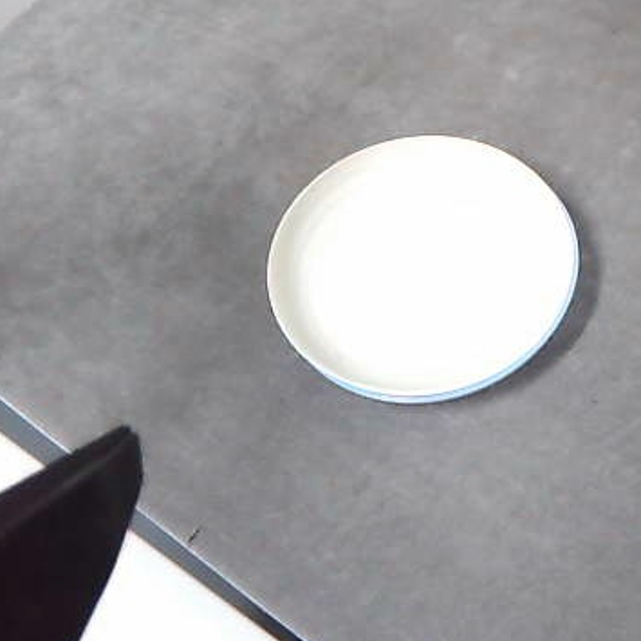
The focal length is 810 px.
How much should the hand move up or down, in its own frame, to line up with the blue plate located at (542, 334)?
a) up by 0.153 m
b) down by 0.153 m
b
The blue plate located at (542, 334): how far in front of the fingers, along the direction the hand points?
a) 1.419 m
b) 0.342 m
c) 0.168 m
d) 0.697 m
b
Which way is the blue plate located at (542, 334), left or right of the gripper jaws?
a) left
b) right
b
